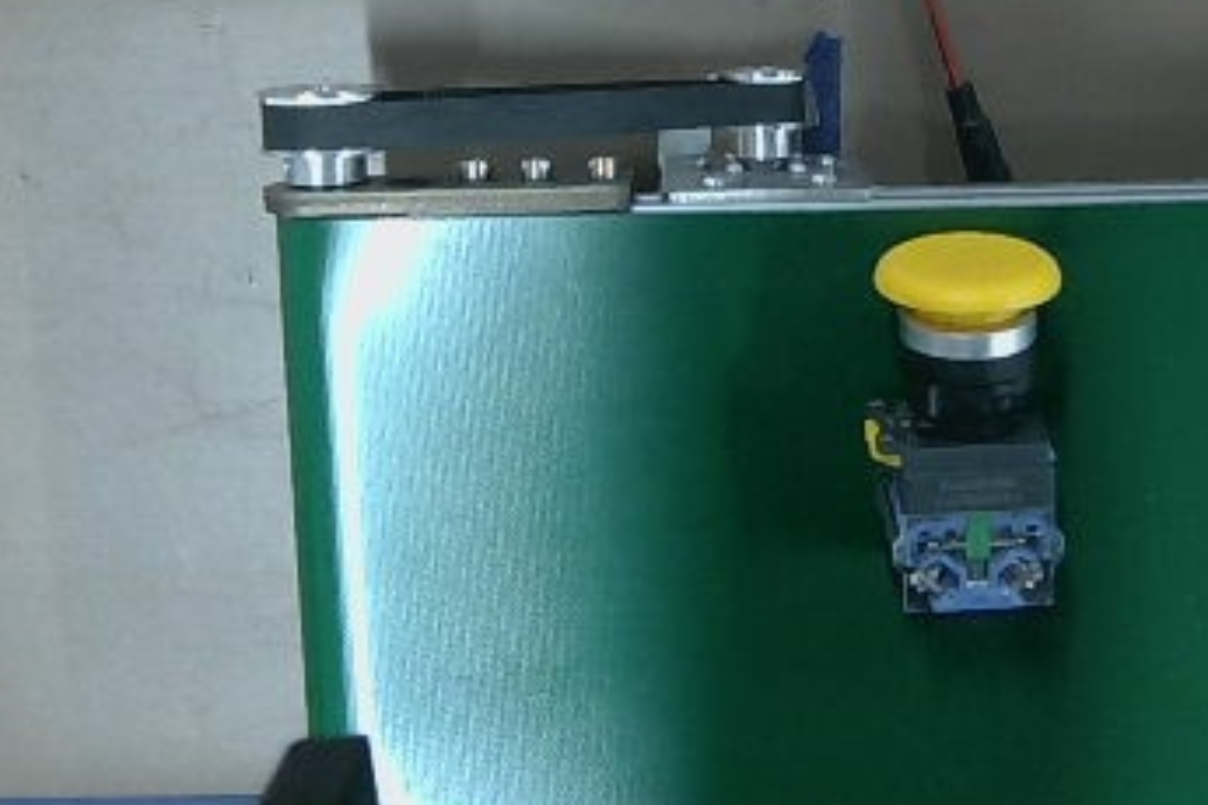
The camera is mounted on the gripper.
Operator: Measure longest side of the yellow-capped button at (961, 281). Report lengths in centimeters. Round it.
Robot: 4 cm
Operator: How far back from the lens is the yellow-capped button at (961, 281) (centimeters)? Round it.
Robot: 34 cm
